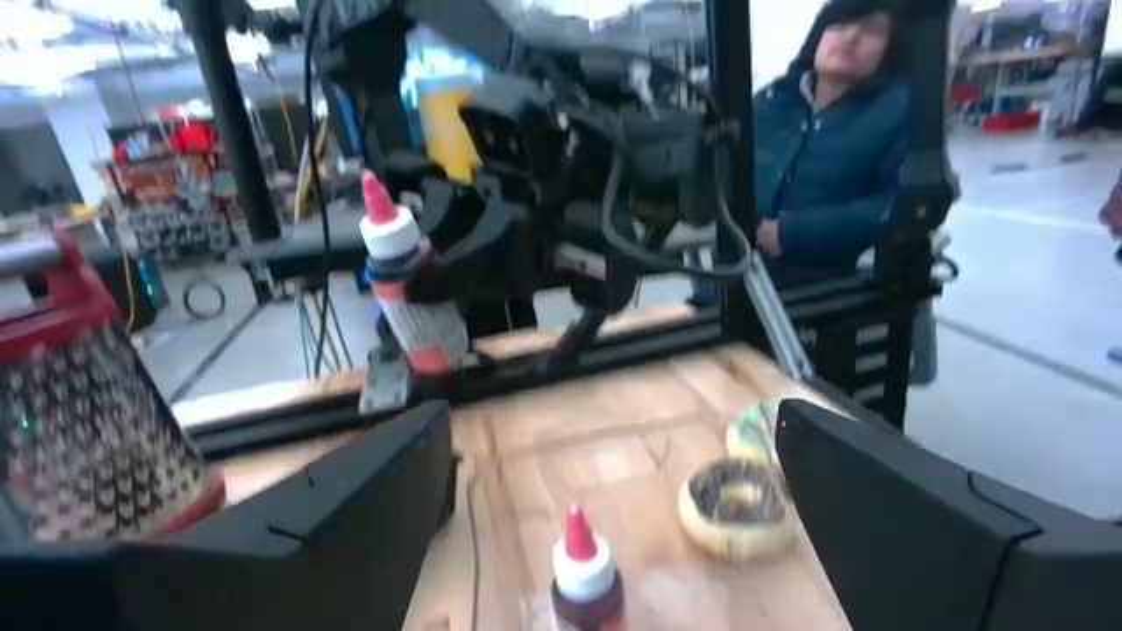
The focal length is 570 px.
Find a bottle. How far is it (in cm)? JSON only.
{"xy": [586, 593], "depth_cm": 25.4}
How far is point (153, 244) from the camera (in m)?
4.55
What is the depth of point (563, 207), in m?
0.35
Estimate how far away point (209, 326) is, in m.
3.74
